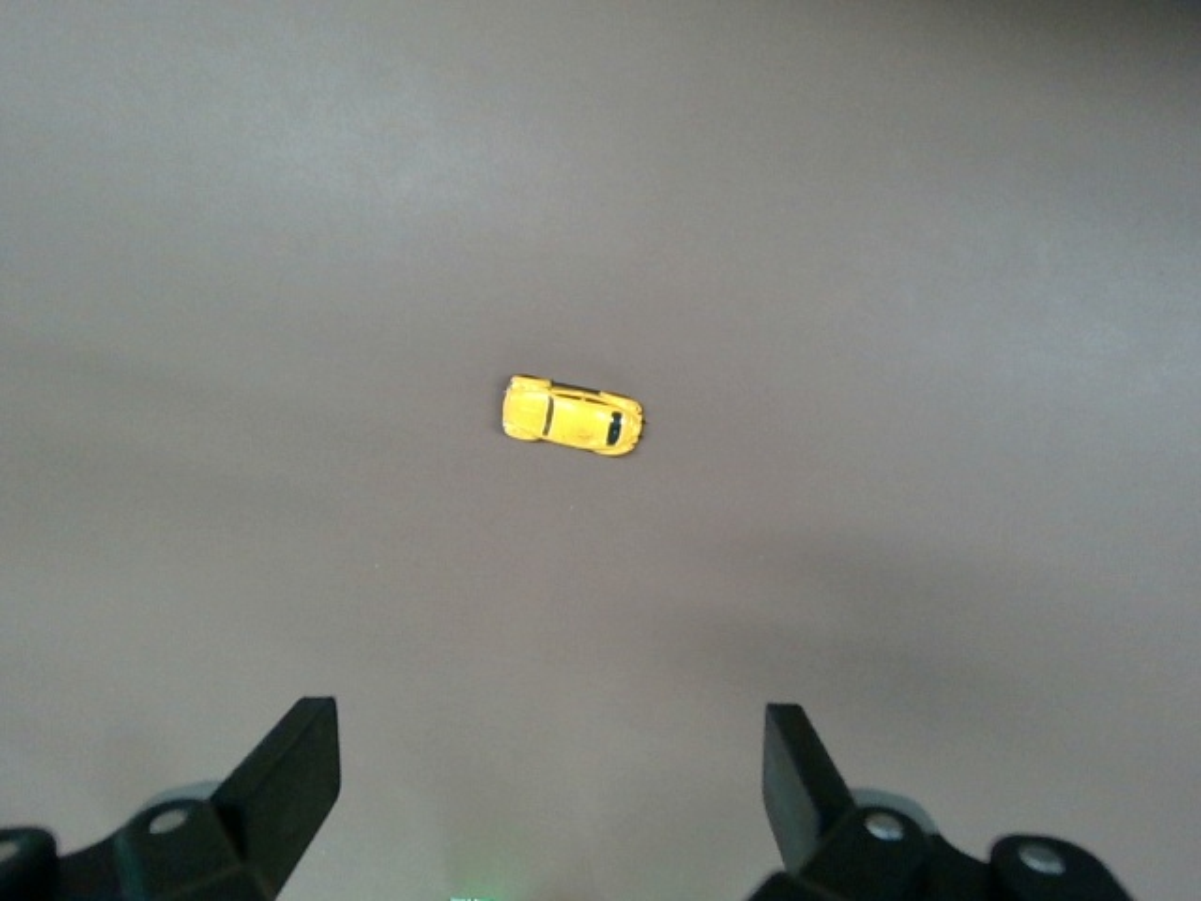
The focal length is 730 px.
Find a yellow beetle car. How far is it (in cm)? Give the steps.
Position in the image: (545, 412)
Opposite edges: (503, 403), (641, 431)
Span in the image = √((641 − 503)² + (431 − 403)²) = 141 px
True span ≈ 10.7 cm
Distance from the camera = focal length × true span ÷ span in the image = 730 × 10.7 ÷ 141 = 55.4 cm
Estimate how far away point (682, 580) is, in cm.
59.7
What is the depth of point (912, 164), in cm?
53.0
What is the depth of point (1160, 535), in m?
0.576
